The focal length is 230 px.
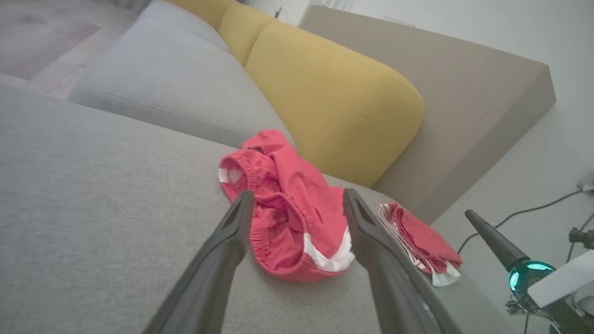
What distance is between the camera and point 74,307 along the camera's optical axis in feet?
0.443

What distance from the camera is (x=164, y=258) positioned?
0.188m

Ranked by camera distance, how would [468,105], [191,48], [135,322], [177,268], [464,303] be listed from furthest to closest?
1. [191,48]
2. [468,105]
3. [464,303]
4. [177,268]
5. [135,322]

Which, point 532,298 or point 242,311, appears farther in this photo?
point 532,298

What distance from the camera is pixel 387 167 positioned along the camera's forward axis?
83.6 cm

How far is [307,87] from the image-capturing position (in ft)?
2.783

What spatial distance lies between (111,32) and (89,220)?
2.285m

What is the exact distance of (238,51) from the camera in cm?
159.6

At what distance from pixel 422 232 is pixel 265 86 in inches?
38.51

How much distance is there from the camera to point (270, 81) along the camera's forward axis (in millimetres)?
1108

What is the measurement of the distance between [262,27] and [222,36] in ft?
2.920

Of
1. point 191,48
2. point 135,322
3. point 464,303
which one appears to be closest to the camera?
point 135,322

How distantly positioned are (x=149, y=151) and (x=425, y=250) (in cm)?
46.8

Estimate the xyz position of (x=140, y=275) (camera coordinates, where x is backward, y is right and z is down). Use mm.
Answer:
(-169, -119, 75)

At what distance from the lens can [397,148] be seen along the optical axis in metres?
0.778

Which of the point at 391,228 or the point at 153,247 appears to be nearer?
the point at 153,247

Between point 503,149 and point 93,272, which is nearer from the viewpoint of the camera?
point 93,272

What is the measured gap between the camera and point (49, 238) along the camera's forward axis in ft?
0.508

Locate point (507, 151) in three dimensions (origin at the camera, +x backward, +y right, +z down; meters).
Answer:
(-0.790, 0.760, -0.094)

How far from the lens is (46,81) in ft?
2.816

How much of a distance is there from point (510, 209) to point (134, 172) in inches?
41.04

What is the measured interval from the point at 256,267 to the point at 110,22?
2.708 meters

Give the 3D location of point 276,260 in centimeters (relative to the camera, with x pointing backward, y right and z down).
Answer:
(-23.3, -2.1, 8.5)
